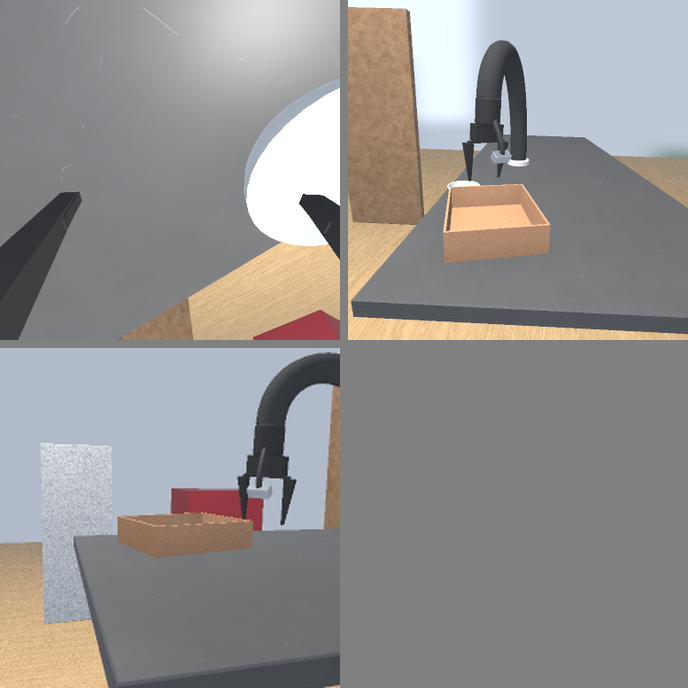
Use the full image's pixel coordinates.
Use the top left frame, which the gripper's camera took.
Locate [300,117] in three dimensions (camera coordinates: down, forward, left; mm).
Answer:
(-18, 75, -45)

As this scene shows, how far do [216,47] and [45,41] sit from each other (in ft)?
0.23

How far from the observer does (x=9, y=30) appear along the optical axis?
81 mm

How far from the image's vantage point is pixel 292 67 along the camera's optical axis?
9.7 centimetres

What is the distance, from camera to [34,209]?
132 millimetres

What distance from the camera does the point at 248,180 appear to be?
91mm

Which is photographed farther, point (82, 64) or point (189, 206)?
point (189, 206)

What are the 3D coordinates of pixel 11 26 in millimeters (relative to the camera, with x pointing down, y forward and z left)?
(-56, 81, 62)

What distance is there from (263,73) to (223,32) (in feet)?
0.08

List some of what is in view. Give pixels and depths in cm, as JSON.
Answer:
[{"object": "bowl", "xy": [322, 158], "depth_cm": 11.9}]

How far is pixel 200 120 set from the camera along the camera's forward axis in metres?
0.11

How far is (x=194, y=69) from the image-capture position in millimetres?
94

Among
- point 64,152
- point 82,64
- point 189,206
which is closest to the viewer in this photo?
point 82,64

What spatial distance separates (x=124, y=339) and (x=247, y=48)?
1.50 meters

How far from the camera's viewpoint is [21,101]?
96 mm

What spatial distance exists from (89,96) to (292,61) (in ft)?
0.30

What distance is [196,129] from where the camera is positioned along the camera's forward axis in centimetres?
11.0

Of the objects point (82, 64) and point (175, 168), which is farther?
point (175, 168)
